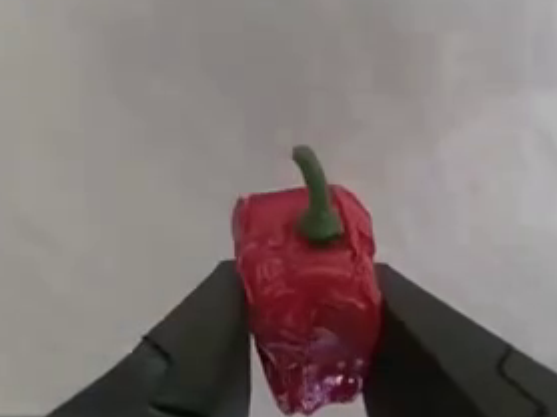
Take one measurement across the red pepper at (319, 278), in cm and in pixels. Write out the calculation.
Actual span ≈ 1.8 cm
Opposite edges: (245, 287), (372, 272)
Span in pixels = sqrt((372 - 245)^2 + (287 - 272)^2) = 128 px
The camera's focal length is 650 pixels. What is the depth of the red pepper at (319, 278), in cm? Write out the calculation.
Depth = focal length * actual span / span in pixels = 650 * 1.8 / 128 = 9.1 cm
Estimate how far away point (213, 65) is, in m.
0.127
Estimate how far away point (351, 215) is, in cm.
9.9
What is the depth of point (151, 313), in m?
0.158
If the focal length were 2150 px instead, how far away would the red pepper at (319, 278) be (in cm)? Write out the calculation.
Depth = focal length * actual span / span in pixels = 2150 * 1.8 / 128 = 30.2 cm
